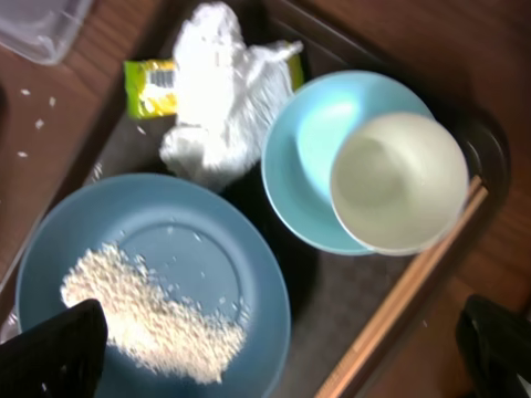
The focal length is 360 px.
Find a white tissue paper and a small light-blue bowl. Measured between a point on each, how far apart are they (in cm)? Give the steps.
White tissue paper: at (232, 77), depth: about 23.5 cm
Small light-blue bowl: at (351, 95), depth: about 24.0 cm
Gap across the image: about 7.9 cm
Depth gap = 24.0 - 23.5 = 0.5 cm
Straight-line distance = sqrt(gap across the image^2 + depth gap^2) = sqrt(7.9^2 + 0.5^2) = 7.9 cm
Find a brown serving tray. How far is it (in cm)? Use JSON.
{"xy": [358, 296], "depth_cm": 29.2}
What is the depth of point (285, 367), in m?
0.300
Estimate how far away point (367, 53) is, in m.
0.277
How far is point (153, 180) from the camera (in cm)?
24.8
